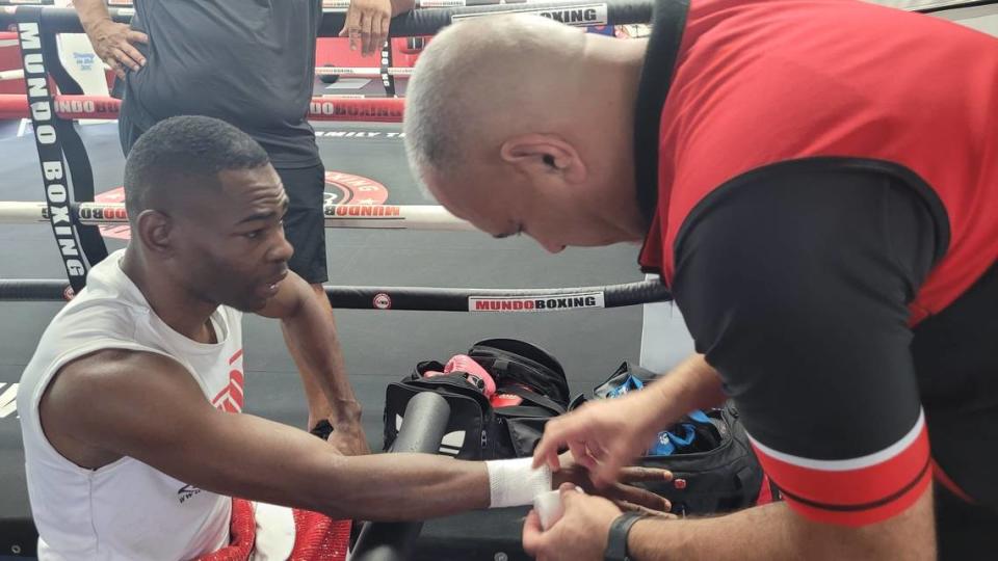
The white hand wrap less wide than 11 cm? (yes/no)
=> yes
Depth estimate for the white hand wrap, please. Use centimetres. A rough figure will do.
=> roughly 134 cm
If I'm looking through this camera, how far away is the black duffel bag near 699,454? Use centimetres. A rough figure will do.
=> roughly 183 cm
